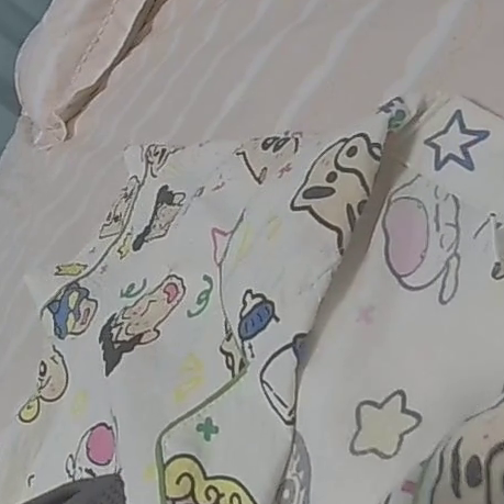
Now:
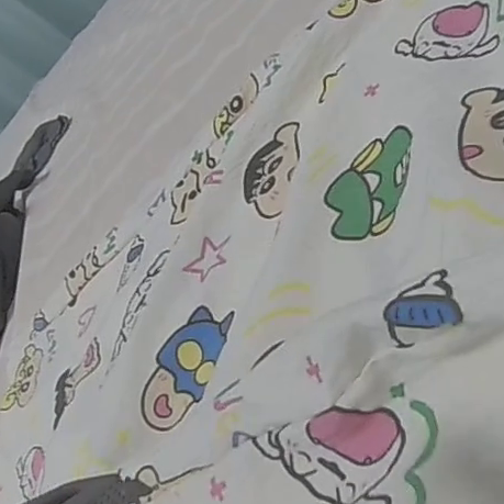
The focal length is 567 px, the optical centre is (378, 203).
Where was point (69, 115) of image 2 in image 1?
out of view
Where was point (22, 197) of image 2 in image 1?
out of view
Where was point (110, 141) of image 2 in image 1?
out of view
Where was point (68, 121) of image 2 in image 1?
out of view
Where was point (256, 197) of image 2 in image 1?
out of view
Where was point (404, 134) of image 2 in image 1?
out of view
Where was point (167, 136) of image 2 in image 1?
out of view
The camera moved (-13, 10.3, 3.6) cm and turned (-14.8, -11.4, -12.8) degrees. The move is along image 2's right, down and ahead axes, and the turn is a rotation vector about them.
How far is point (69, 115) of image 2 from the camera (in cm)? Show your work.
In image 1: out of view, so can't triangulate
Depth by eye ≈ 72.5 cm
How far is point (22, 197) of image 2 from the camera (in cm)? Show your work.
In image 1: out of view, so can't triangulate
Depth by eye ≈ 62.3 cm
